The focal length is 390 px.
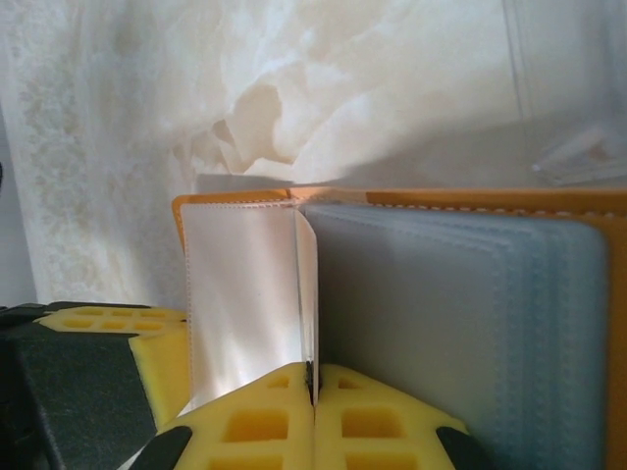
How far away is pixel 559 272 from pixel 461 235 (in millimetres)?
17

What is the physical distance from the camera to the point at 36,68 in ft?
1.068

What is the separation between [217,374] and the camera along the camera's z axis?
14.2 centimetres

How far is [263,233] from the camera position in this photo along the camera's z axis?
0.130 metres

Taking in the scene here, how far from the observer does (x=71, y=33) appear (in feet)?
0.814

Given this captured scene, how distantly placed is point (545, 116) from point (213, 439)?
79 millimetres

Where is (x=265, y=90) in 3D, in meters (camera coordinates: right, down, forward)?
(-0.015, -0.046, 0.123)

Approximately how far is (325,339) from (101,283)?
9.64 inches

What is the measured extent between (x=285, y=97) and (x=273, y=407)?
0.087 m

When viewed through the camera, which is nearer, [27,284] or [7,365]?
[7,365]

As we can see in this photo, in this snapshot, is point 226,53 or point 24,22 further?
point 24,22

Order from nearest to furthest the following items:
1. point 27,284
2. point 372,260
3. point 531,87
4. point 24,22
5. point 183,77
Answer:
point 531,87, point 372,260, point 183,77, point 24,22, point 27,284

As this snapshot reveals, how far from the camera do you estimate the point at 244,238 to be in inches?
5.39

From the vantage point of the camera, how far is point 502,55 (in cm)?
7.3

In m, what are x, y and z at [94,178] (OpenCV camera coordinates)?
(-0.149, -0.039, 0.261)

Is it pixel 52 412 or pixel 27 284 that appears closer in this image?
pixel 52 412

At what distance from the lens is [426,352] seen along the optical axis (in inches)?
3.12

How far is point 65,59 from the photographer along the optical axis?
0.267 metres

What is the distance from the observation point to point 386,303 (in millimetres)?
88

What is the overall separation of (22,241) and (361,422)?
0.635 metres

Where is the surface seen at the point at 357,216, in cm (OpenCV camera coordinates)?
(1.1, -0.5, 9.5)

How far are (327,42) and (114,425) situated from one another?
13.6 centimetres

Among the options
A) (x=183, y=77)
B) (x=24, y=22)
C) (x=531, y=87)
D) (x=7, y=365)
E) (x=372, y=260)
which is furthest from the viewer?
(x=24, y=22)
